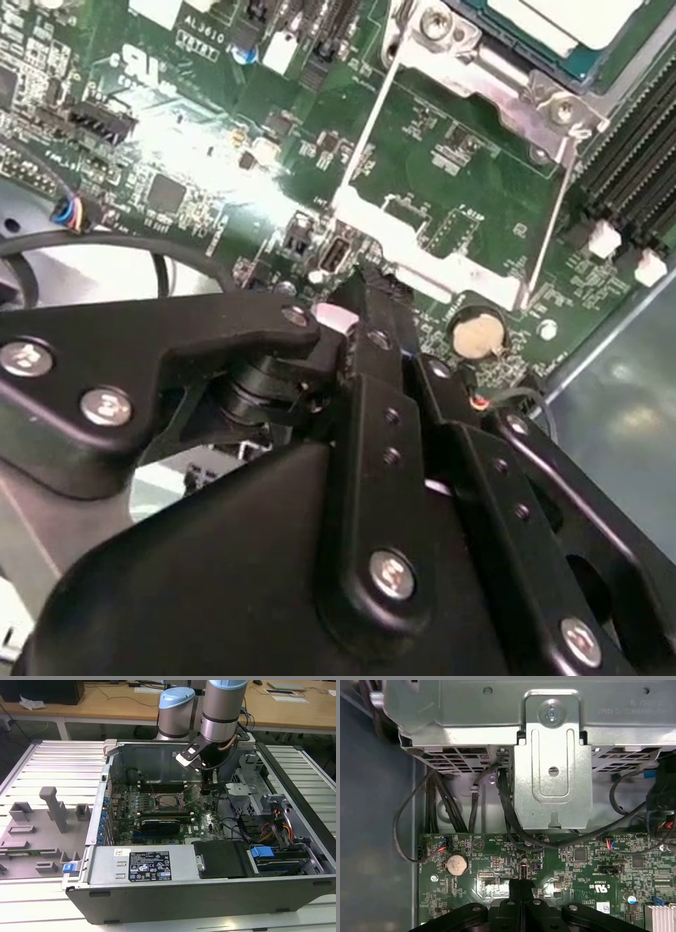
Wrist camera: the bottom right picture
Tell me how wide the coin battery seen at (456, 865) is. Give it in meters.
0.020

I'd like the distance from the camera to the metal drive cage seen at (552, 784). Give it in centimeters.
12.9

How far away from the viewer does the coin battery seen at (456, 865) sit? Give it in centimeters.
20.3

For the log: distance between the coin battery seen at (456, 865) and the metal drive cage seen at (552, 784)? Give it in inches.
5.0

